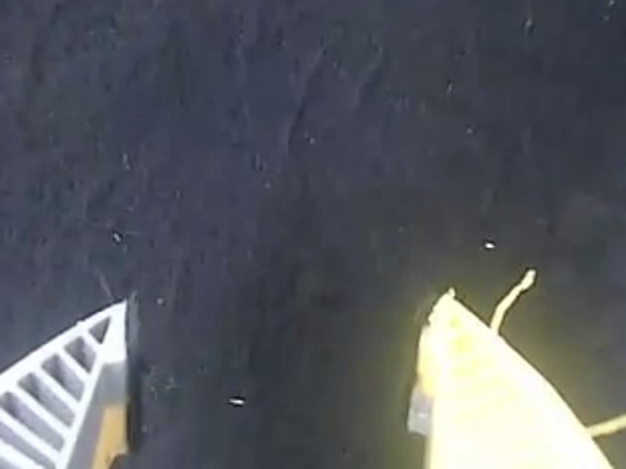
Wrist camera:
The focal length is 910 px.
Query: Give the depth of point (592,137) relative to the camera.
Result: around 17.2 cm
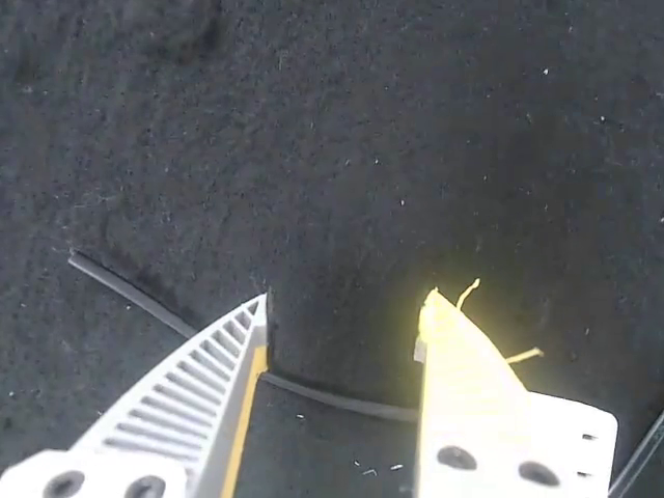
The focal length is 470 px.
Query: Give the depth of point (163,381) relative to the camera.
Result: around 9.3 cm
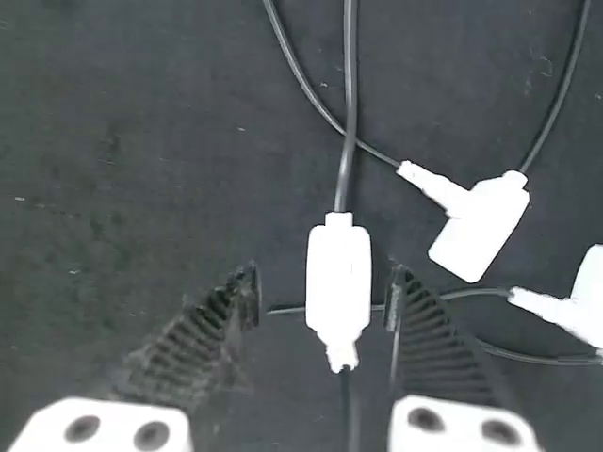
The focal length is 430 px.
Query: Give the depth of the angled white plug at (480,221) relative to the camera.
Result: around 20.3 cm
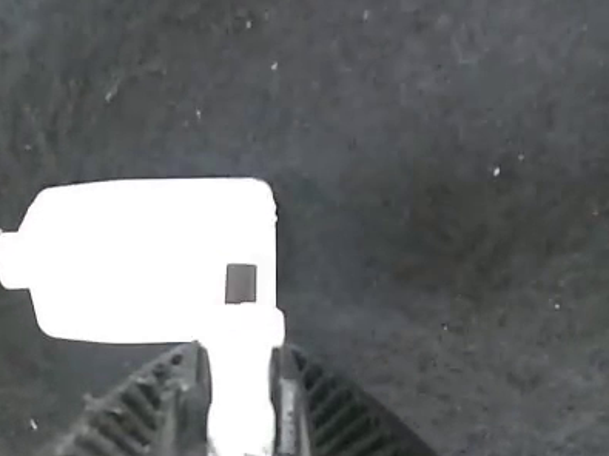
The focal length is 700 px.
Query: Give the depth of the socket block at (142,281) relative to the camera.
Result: around 13.9 cm
